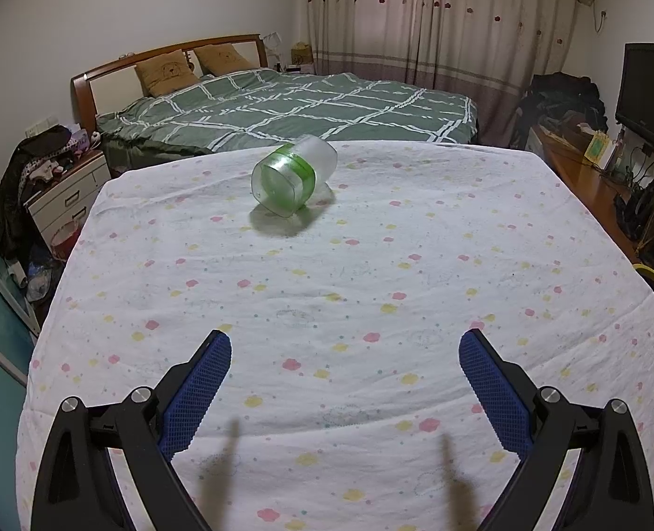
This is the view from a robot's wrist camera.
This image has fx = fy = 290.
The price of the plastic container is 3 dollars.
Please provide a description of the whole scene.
The photo shows a bedroom in which a surface covered by a white cloth with coloured spots fills the foreground, with a clear and green container lying on its side on top. Behind it are a bed with a green patterned cover and two brown pillows, a white bedside cabinet and long curtains. The two jaws of a gripper, with blue textured pads, extend into the view from the bottom edge.

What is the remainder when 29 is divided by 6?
The remainder is 5.

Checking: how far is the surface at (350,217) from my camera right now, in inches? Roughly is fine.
10

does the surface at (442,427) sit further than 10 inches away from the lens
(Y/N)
N

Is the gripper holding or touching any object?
No, the gripper is open and is not holding anything.

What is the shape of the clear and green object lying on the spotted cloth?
It is roughly cylindrical.

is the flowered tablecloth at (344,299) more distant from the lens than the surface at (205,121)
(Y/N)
N

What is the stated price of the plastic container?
The stated price is 3 dollars.

